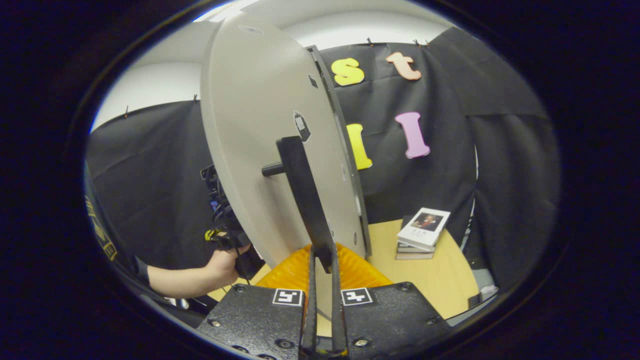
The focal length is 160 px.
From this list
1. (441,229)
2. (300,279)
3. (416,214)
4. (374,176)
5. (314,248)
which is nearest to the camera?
(300,279)

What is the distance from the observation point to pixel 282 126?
0.156m

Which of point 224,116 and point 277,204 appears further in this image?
point 277,204

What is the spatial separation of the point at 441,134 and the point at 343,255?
3.210 feet

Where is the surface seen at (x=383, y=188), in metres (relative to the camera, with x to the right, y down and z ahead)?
(0.365, 0.028, 0.896)

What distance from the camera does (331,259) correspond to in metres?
0.116

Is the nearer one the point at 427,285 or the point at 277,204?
the point at 277,204

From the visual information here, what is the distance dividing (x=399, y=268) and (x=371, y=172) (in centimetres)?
59.7

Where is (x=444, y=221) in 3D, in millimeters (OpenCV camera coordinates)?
(529, 181, 525)

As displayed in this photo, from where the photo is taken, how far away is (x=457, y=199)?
76.9 cm

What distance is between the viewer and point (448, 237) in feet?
1.750

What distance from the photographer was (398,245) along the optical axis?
561 mm

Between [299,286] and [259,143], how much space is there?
12.3 centimetres

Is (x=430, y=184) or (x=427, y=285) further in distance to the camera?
(x=430, y=184)

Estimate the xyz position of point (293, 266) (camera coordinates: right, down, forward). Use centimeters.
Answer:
(-2.0, 6.7, 10.0)

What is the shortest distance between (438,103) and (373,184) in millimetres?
718

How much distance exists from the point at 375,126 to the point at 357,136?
0.124 meters

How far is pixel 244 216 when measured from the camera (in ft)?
0.335

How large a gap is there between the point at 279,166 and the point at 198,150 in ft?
3.077

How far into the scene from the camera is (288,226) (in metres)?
0.139

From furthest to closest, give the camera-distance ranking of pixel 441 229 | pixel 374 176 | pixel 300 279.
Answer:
pixel 374 176 > pixel 441 229 > pixel 300 279

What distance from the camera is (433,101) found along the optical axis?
0.647 metres

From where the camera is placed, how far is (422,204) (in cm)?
85.6
